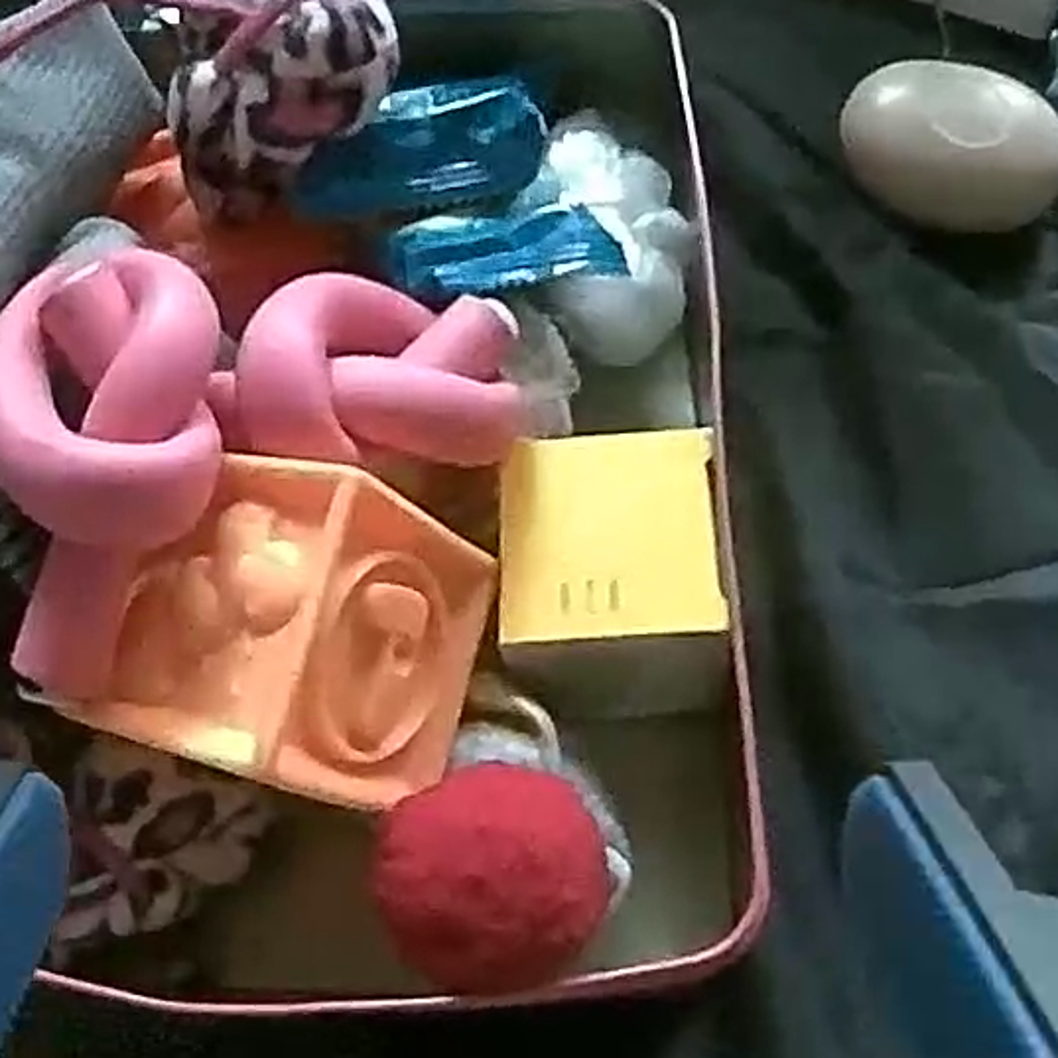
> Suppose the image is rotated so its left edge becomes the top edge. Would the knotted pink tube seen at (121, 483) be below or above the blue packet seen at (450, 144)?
Above
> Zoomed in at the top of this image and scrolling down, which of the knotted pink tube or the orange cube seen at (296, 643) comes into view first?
The knotted pink tube
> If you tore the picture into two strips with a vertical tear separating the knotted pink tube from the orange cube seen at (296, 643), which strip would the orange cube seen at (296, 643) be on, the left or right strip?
Right
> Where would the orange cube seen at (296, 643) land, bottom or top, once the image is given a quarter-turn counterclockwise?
Bottom
